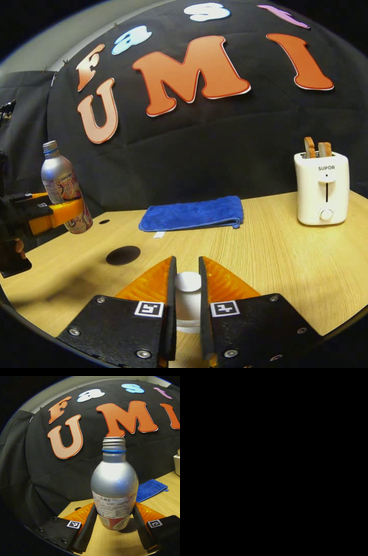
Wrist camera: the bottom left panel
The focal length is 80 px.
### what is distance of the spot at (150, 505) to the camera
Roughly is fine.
25 cm

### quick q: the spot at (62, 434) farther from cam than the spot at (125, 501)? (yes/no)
yes

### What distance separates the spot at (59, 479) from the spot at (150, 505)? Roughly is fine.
61 cm

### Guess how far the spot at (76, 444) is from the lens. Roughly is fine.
52 cm

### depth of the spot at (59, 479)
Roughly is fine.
59 cm

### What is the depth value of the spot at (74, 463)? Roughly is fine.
54 cm

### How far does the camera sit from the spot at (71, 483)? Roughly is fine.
57 cm

